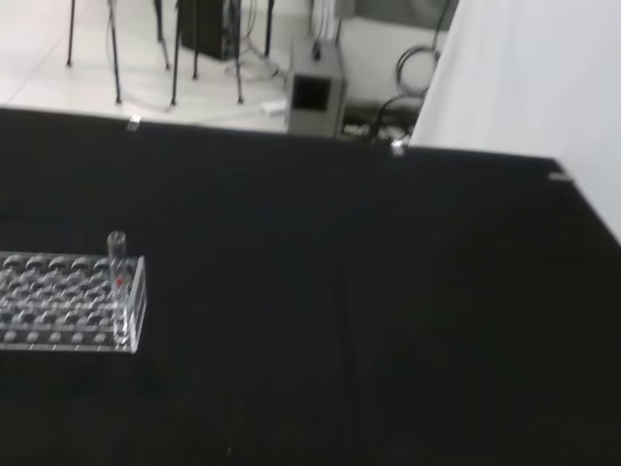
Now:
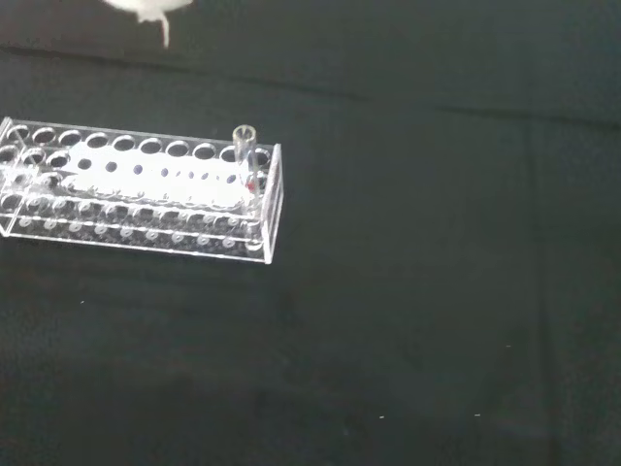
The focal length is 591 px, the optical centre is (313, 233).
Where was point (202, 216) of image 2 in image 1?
[77, 317]
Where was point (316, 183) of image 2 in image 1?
[174, 294]
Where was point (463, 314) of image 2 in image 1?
[290, 377]
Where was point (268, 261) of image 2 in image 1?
[133, 350]
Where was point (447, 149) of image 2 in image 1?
[276, 267]
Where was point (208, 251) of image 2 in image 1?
[81, 347]
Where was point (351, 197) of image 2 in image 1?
[203, 303]
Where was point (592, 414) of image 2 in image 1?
[385, 436]
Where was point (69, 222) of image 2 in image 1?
out of view
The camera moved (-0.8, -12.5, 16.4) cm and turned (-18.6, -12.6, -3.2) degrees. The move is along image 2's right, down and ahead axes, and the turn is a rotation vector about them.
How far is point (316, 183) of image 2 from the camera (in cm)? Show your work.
Same point in image 1: (174, 294)
Lens distortion: small
Without the rotation = (174, 294) rotated by (18.6, 12.6, 3.2) degrees = (308, 96)
Parallax in y = 96 − 183 = -87 px
Pixels from centre = 96 − 233 = -137 px
Depth = (focal length × move down − pixels from centre × move ahead) ÷ parallax = (591 × (-12.5) − (-137) × 16.4) ÷ (-87) = (-7387.5 − (-2246.8)) ÷ (-87) = -5140.7 ÷ (-87) = 59.1 cm
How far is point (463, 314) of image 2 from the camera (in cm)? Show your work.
Same point in image 1: (290, 377)
Lens distortion: small
Without the rotation = (290, 377) rotated by (18.6, 12.6, 3.2) degrees = (419, 184)
Parallax in y = 184 − 314 = -130 px
Pixels from centre = 184 − 233 = -49 px
Depth = (focal length × move down − pixels from centre × move ahead) ÷ parallax = (591 × (-12.5) − (-49) × 16.4) ÷ (-130) = (-7387.5 − (-803.6)) ÷ (-130) = -6583.9 ÷ (-130) = 50.6 cm
